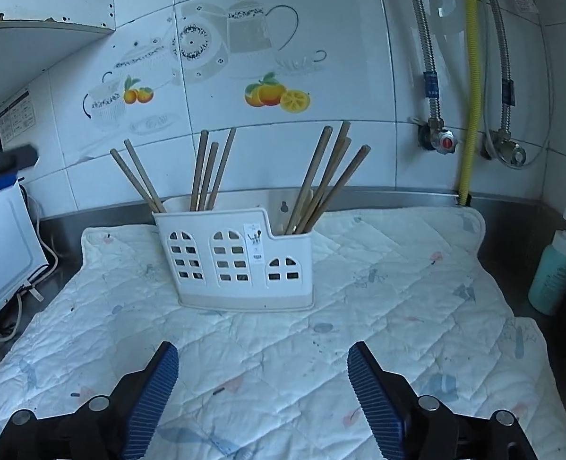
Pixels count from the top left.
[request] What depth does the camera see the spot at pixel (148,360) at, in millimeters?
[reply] 291 millimeters
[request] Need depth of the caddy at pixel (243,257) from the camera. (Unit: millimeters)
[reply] 339 millimeters
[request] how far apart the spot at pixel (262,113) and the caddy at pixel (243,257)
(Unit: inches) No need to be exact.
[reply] 9 inches
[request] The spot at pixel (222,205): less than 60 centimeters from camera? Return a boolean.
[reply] True
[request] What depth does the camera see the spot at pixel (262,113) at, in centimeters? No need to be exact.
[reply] 44 centimeters
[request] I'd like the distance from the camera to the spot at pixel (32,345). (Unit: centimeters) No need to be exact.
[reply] 30 centimeters
